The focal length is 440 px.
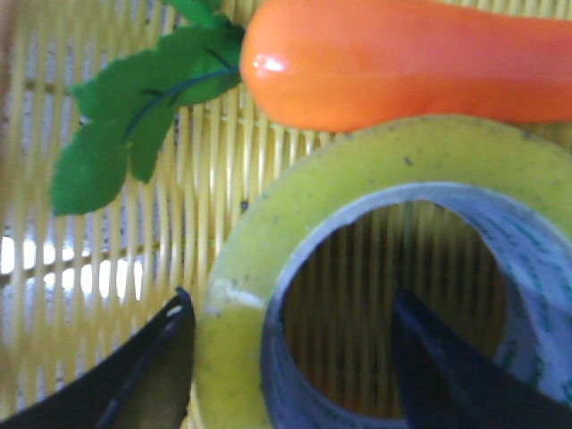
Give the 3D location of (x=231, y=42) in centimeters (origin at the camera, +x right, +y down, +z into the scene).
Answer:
(-1.7, -4.7, 12.8)

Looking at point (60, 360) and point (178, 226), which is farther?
point (178, 226)

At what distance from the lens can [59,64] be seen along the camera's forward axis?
11.3 cm

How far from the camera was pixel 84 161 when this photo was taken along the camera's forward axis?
0.372ft

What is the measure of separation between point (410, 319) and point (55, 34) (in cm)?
11.1

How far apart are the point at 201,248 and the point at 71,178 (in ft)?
0.151

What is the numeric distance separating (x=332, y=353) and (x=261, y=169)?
0.215ft

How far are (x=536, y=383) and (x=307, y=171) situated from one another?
0.273 ft

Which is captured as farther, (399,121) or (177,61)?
(177,61)

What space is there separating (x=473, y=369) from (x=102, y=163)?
3.95 inches

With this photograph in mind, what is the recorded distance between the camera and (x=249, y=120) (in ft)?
0.476

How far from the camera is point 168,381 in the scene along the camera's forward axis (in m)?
0.090

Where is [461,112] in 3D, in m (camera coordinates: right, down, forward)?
(0.048, -0.026, 0.124)

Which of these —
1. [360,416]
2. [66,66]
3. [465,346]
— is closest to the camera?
[465,346]

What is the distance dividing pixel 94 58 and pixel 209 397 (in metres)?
0.092

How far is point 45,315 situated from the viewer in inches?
4.52

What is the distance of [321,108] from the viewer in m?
0.126

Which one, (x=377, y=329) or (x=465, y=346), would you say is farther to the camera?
(x=377, y=329)

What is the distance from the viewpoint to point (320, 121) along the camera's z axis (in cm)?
12.9

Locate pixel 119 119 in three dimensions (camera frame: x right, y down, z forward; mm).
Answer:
(-45, -22, 115)

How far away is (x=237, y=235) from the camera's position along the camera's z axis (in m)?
0.100

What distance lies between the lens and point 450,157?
0.096 metres

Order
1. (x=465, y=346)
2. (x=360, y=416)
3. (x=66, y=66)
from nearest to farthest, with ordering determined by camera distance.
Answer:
1. (x=465, y=346)
2. (x=66, y=66)
3. (x=360, y=416)
